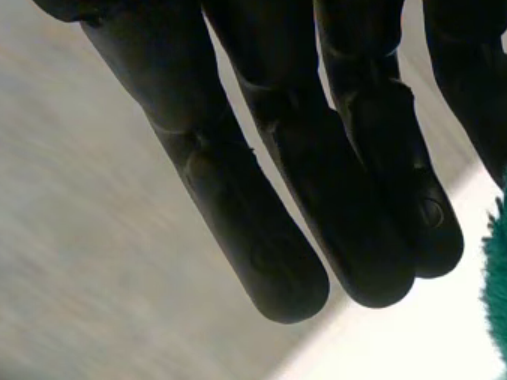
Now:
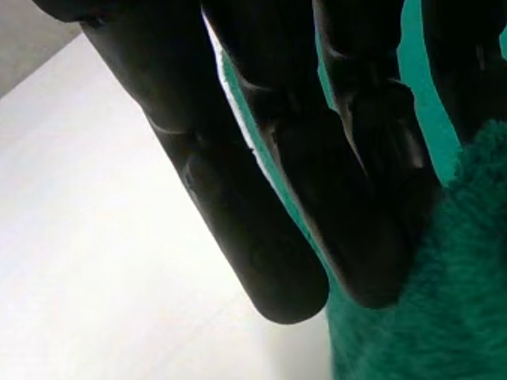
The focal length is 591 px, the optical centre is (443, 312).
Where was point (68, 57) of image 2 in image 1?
[295, 371]
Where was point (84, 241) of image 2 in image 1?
out of view
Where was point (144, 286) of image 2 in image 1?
out of view
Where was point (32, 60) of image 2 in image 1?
[267, 374]
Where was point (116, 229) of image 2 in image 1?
out of view
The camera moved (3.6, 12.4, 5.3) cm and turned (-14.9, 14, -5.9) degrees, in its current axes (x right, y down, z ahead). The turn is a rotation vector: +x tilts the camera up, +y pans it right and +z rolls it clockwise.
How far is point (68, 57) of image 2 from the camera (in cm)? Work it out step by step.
In image 1: (295, 371)
Lens distortion: too large to triangulate
Estimated depth: about 59.2 cm
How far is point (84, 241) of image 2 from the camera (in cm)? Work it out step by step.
In image 1: out of view, so can't triangulate
Estimated depth: about 35.5 cm
